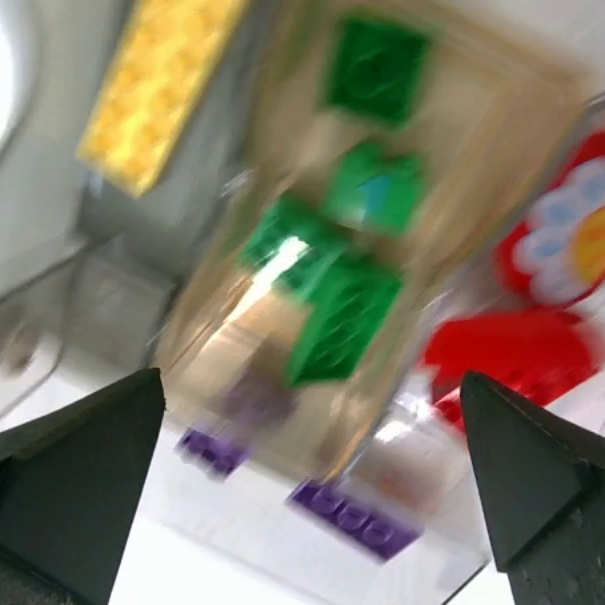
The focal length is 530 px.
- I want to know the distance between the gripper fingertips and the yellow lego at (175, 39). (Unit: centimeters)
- Roughly 14.1 centimeters.
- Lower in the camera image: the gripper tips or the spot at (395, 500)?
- The spot at (395, 500).
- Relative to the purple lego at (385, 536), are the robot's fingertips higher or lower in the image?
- Higher.
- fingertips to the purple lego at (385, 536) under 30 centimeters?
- Yes.
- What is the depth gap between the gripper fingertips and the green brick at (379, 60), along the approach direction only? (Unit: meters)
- Roughly 0.102 meters.
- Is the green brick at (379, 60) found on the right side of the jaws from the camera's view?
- Yes.
